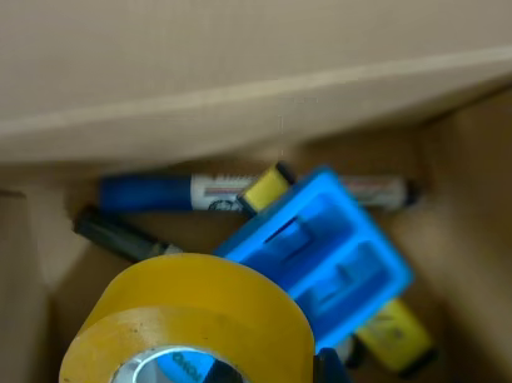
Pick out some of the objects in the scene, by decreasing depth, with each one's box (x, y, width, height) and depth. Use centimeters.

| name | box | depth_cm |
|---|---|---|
| yellow marker | [239, 164, 198, 213] | 18.0 |
| blue marker | [99, 175, 320, 38] | 16.9 |

